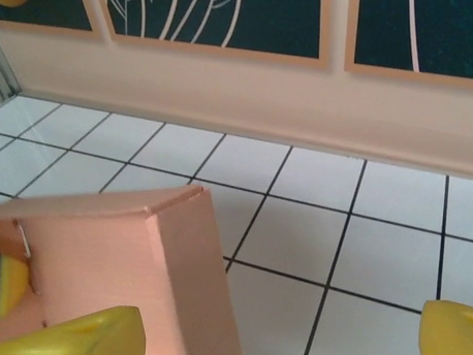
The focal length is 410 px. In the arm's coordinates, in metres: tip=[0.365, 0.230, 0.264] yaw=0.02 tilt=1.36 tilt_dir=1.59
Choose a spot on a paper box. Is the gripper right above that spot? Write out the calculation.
Paper box: pixel (179, 289)
Spot straight below the gripper: below the image
Error right in the image ≈ -0.043 m
Error up in the image ≈ 0.052 m
Image right, in the arm's axes = (cos(yaw), sin(yaw)) = (cos(0.02), sin(0.02)) = (1.000, 0.020)
Image up, in the arm's axes = (-sin(yaw), cos(yaw)) = (-0.020, 1.000)
Move = error right × image right + error up × image up = -0.043 × (1.000, 0.020) + 0.052 × (-0.020, 1.000) = (-0.044, 0.051) m
Target = tip + move = (0.365, 0.230) + (-0.044, 0.051) = (0.321, 0.281) m
Length of the move = √((-0.044)² + 0.051²) = 0.067 m
Lined up (within 0.02 m)? 0.067 ≥ 0.02, so no
